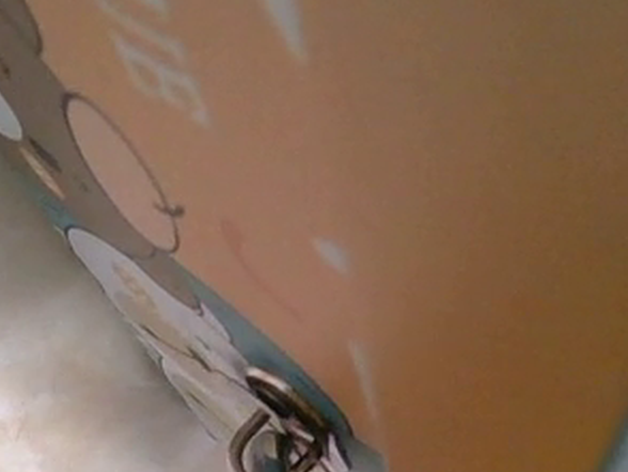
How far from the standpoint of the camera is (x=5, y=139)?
0.093 metres

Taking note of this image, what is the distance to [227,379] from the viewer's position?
106 mm

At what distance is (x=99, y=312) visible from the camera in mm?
131

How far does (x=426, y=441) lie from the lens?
2.86 inches

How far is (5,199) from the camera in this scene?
0.344ft

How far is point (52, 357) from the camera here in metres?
0.128

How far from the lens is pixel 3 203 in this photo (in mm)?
105

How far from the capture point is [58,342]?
0.127 meters

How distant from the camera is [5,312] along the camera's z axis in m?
0.115
